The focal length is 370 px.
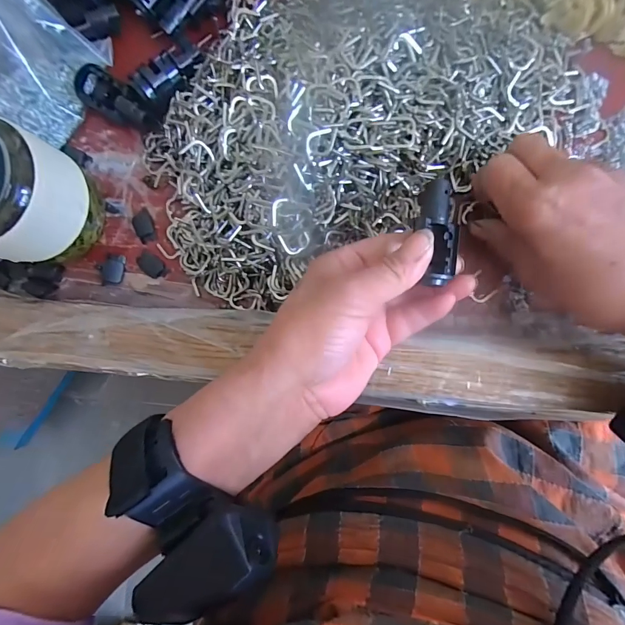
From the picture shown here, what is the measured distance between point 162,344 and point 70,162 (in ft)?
0.418

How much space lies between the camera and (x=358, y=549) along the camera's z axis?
232 millimetres

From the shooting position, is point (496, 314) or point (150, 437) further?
point (496, 314)

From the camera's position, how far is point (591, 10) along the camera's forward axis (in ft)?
0.739

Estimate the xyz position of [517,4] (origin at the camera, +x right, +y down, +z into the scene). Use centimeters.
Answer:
(12.9, -19.4, 23.0)

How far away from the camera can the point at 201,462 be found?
0.165 m

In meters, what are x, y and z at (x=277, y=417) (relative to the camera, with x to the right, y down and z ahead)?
(-0.016, 0.048, 0.167)

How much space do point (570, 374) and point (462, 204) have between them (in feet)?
0.404

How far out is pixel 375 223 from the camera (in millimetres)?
236

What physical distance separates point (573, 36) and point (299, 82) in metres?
0.182

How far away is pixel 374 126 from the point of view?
0.676 ft

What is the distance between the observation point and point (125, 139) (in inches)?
10.79

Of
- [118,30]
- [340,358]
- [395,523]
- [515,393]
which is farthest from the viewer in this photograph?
[118,30]

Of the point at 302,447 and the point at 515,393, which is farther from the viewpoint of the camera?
the point at 302,447

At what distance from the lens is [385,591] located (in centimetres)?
20.6

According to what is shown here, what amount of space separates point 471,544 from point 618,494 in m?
0.169

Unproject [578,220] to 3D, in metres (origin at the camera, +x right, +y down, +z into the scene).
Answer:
(0.122, -0.042, 0.167)

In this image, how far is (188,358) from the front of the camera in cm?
23.7

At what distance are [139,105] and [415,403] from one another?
275 millimetres

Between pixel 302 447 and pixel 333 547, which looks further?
pixel 302 447

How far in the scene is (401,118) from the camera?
0.208m

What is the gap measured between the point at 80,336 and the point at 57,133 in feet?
0.495

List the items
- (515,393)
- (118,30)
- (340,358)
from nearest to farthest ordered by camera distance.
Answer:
(340,358) < (515,393) < (118,30)
